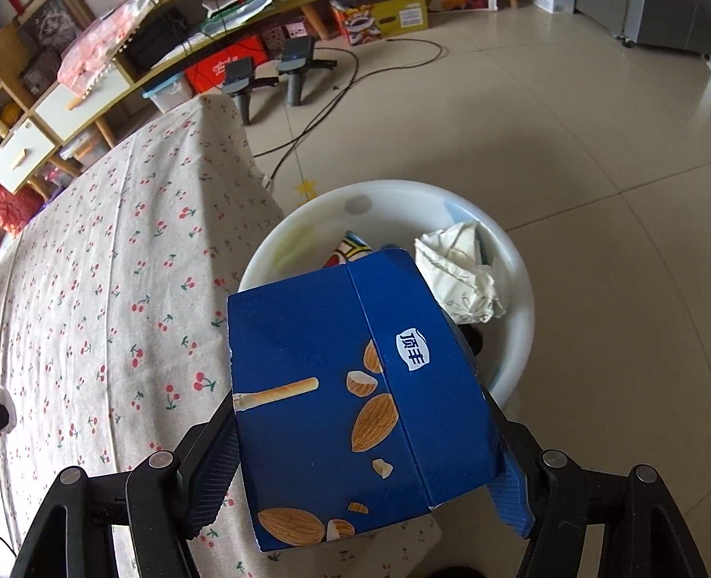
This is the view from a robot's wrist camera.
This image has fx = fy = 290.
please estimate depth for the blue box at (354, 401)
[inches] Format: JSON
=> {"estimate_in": 3.8}
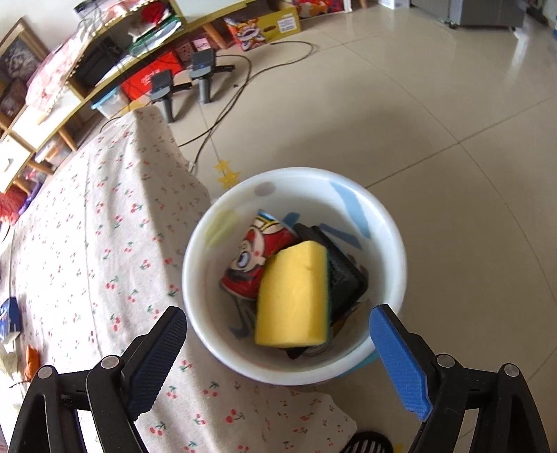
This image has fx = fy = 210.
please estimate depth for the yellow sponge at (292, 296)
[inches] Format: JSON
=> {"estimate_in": 8.2}
